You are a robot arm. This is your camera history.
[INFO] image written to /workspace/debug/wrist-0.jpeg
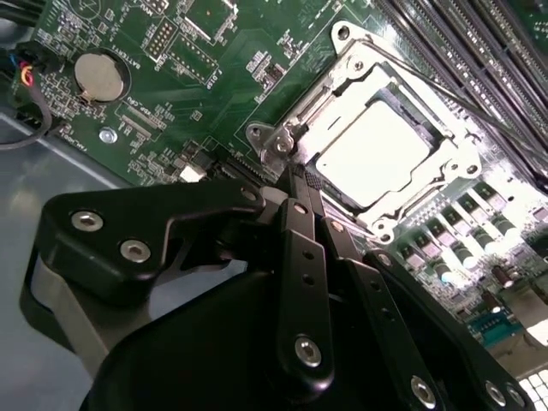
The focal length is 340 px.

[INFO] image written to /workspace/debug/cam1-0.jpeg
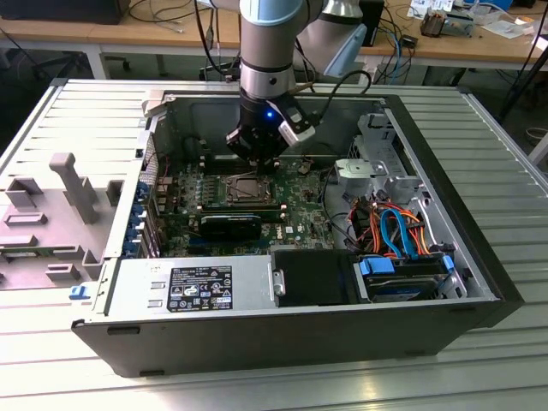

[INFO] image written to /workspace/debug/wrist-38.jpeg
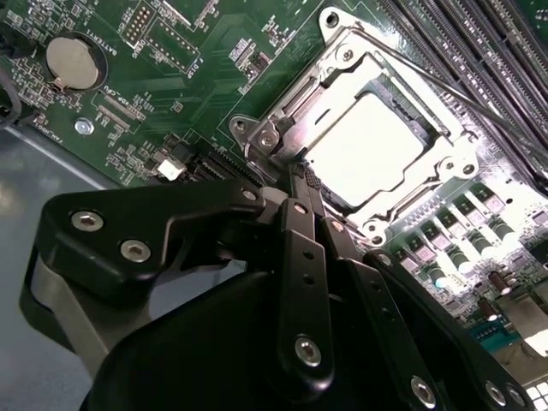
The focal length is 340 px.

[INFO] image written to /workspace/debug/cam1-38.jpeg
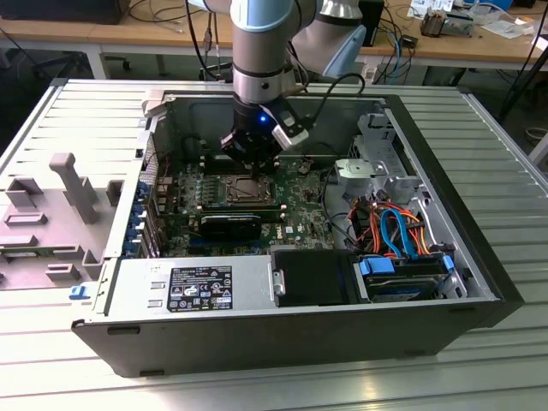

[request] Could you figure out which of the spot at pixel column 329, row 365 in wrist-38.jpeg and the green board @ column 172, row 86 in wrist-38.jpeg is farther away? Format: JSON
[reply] {"value": "green board @ column 172, row 86 in wrist-38.jpeg"}
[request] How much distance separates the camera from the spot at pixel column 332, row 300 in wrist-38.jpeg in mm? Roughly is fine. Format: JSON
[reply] {"value_mm": 95}
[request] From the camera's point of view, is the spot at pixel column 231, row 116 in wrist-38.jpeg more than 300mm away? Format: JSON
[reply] {"value": false}
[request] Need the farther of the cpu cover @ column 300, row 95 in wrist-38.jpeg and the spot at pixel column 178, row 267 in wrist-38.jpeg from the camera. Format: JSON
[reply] {"value": "cpu cover @ column 300, row 95 in wrist-38.jpeg"}
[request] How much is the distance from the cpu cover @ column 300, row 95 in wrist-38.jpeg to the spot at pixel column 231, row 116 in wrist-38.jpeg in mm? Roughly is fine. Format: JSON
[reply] {"value_mm": 32}
